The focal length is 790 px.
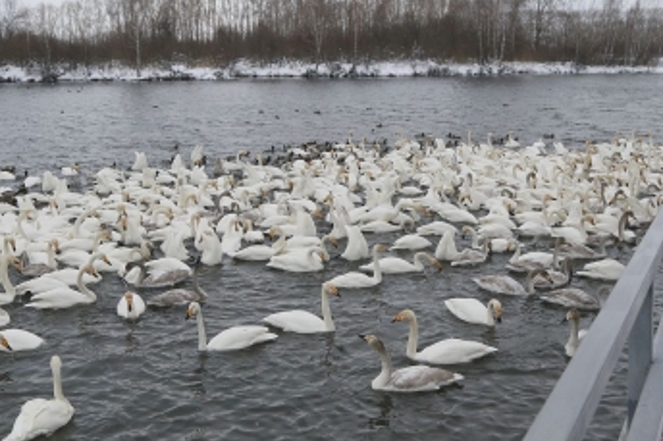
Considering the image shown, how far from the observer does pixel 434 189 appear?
18.5 m

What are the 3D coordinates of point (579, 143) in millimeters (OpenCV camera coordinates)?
(9768, -3035, 30928)

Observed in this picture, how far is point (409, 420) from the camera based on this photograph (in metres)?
7.93

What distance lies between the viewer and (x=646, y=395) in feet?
8.11

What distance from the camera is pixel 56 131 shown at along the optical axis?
37269 millimetres

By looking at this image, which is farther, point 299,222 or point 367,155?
point 367,155

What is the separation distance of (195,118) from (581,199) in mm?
30018

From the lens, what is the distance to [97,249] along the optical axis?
13.6 m

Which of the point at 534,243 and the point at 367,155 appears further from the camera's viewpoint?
the point at 367,155

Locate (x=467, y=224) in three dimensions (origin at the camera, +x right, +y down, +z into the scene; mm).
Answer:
(2748, 79, 15904)

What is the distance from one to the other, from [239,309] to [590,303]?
4944 mm

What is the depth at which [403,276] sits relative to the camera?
1284cm

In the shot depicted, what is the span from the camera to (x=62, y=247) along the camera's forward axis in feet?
46.2

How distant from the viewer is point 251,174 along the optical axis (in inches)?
844

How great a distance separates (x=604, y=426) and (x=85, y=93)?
60338mm

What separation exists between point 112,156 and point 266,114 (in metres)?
16.1

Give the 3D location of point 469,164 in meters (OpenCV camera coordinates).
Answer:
(3.89, -1.57, 22.21)

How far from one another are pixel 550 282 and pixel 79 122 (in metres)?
34.5

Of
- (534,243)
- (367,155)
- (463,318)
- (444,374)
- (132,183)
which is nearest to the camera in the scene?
(444,374)

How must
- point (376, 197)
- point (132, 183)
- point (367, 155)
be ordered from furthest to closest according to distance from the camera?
point (367, 155)
point (132, 183)
point (376, 197)

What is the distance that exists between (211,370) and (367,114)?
3590 cm

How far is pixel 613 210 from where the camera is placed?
598 inches
